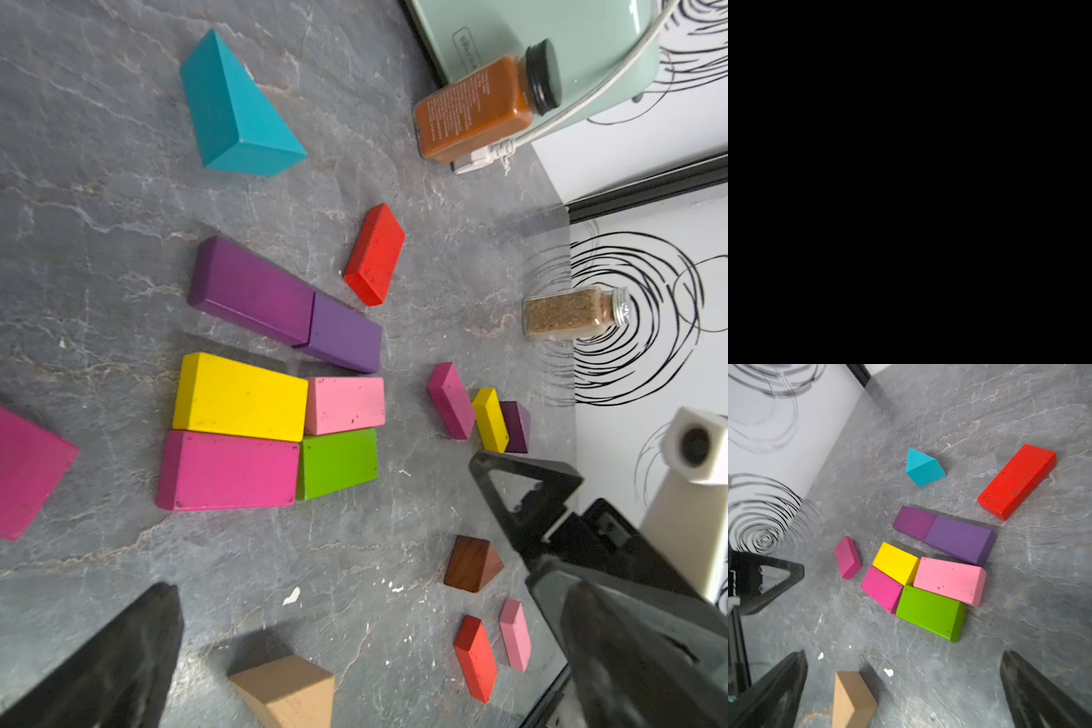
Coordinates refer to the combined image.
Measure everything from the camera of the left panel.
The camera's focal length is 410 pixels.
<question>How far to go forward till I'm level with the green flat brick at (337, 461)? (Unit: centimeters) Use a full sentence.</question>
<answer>The axial distance from the jaws to the green flat brick at (337, 461) is 12 cm.</answer>
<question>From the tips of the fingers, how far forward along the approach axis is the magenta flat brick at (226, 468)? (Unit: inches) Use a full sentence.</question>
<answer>For the fingertips to be even with the magenta flat brick at (226, 468), the arm must advance 3 in.</answer>
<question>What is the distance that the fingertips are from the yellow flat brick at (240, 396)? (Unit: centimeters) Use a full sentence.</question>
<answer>The separation between the fingertips and the yellow flat brick at (240, 396) measures 11 cm.</answer>
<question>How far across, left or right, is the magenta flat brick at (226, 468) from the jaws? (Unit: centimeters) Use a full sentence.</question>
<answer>The left-right offset of the magenta flat brick at (226, 468) with respect to the end effector is 6 cm left.</answer>
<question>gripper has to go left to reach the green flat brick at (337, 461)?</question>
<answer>yes</answer>
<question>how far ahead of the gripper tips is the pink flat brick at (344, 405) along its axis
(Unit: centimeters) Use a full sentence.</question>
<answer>The gripper's remaining advance to be level with the pink flat brick at (344, 405) is 14 cm.</answer>
